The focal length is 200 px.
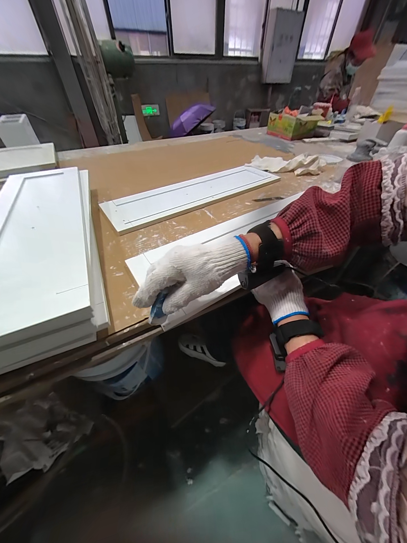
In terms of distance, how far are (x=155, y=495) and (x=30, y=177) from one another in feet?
3.759

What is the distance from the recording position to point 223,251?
24.1cm

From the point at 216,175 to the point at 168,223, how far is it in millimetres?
346

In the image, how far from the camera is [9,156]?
930mm

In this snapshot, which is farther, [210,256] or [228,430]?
[228,430]

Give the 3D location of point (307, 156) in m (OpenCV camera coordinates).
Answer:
(0.410, -0.454, 0.773)

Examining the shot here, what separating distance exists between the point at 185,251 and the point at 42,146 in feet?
3.934

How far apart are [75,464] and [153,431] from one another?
0.296 meters

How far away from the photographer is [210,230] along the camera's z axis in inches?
18.68

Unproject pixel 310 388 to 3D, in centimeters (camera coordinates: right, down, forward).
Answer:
(12.3, 13.4, 22.5)

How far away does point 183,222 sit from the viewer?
1.707ft

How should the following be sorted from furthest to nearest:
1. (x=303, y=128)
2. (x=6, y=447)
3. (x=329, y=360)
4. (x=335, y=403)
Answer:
1. (x=303, y=128)
2. (x=6, y=447)
3. (x=329, y=360)
4. (x=335, y=403)

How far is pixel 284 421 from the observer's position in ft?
1.045

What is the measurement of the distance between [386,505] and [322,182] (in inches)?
31.52

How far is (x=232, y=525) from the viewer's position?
2.294 feet

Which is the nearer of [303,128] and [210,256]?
[210,256]

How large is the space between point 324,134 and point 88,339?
157.4 centimetres

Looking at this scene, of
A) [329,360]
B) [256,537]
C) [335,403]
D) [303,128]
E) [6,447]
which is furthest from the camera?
[303,128]

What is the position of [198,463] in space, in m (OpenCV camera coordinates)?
(-0.019, 0.754, 0.772)

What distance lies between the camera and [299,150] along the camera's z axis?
1066 mm

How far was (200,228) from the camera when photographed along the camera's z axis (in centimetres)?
50.1

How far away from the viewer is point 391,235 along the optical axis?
0.230m

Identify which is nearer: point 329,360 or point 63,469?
point 329,360
